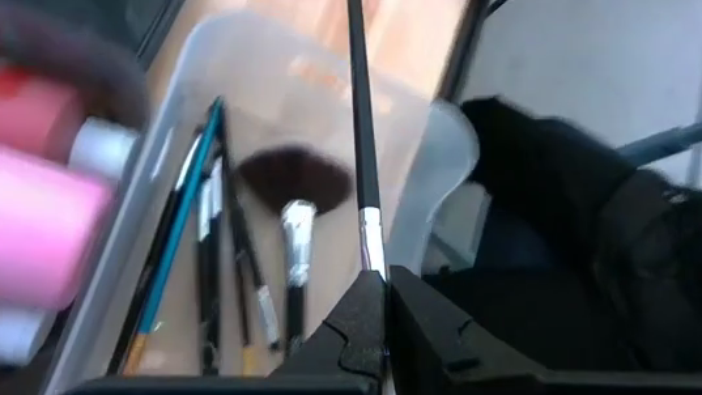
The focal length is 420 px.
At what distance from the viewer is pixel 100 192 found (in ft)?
0.49

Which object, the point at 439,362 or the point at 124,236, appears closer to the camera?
the point at 439,362

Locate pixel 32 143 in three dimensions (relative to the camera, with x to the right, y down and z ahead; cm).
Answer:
(-12.3, -2.1, 16.0)

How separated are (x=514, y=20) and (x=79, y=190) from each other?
168.0 cm

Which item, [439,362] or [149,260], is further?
[149,260]

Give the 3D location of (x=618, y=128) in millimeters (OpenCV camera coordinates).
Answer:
(1074, -274, 1720)

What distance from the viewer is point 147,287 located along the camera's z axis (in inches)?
8.28

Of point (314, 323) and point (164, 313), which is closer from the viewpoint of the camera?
point (164, 313)

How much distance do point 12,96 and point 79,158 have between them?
0.105ft

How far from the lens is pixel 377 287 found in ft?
0.30

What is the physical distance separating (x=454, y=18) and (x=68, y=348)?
0.31 m

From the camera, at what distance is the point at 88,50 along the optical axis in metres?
0.17

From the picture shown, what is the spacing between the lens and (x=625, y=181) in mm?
631

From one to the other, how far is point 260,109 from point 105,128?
0.301 ft

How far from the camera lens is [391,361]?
0.289 feet

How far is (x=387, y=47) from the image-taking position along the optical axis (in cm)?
29.5

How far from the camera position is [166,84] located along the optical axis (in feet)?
0.76

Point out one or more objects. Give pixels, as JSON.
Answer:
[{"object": "thin dark brush", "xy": [357, 115]}, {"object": "silver ferrule", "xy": [371, 238]}, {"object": "dark handle", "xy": [353, 50]}, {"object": "clear tray", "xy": [434, 127]}]
